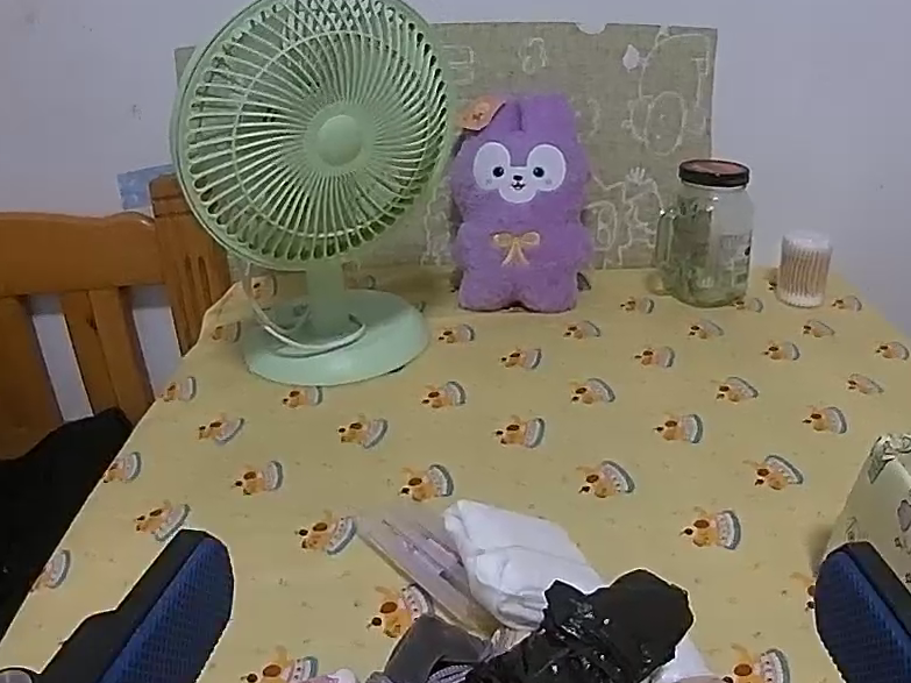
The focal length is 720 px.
1. Which side of the green desk fan, left or right in the camera view, faces away from the purple plush toy?
left
2. Tap the green desk fan on its side nearest the purple plush toy. Does it scoot right or left as the camera sees it?
left
3. First claim: the purple plush toy is not nearer the camera than the green desk fan. Second claim: the green desk fan is not nearer the camera than the purple plush toy. Which is accurate, the first claim or the second claim?
the first claim
4. If a depth image from this camera shows near things brighter, would the purple plush toy appear brighter than the green desk fan?
no
